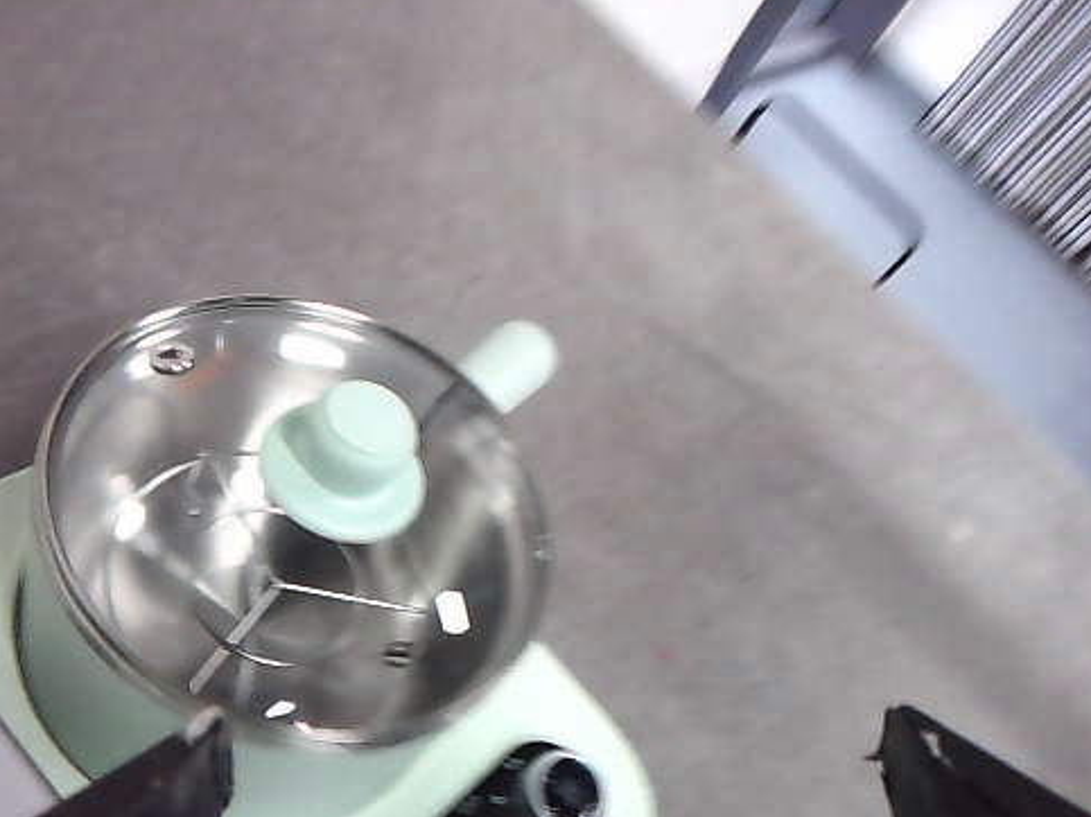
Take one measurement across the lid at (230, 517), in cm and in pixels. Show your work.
True span ≈ 15.4 cm
Edges: (40, 511), (543, 528)
Span in pixels = sqrt((543 - 40)^2 + (528 - 511)^2) = 503 px
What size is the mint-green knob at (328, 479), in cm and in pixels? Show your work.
True span ≈ 4.3 cm
Edges: (281, 507), (417, 430)
Span in pixels = sqrt((417 - 281)^2 + (507 - 430)^2) = 156 px
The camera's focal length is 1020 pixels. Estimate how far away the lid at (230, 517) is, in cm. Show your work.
Distance = focal length * true span / span in pixels = 1020 * 15.4 / 503 = 31.2 cm
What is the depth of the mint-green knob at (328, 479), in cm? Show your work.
Distance = focal length * true span / span in pixels = 1020 * 4.3 / 156 = 28.1 cm
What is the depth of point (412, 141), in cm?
67.4
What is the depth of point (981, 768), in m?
0.102
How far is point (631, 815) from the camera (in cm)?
41.0
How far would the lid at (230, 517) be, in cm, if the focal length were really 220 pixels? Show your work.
Distance = focal length * true span / span in pixels = 220 * 15.4 / 503 = 6.7 cm
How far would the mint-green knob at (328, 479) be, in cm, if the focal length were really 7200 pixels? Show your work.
Distance = focal length * true span / span in pixels = 7200 * 4.3 / 156 = 198.5 cm
